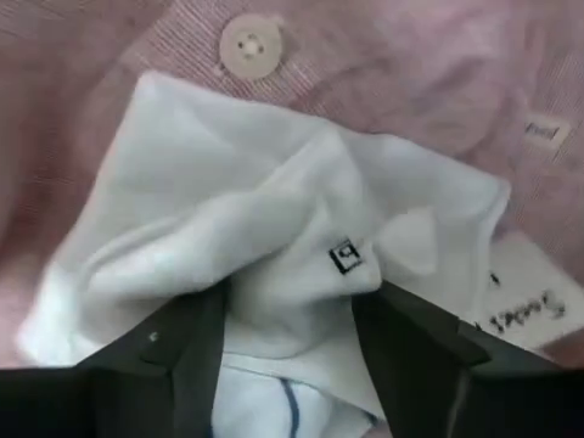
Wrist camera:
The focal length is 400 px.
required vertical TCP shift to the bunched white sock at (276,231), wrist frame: up 2 centimetres
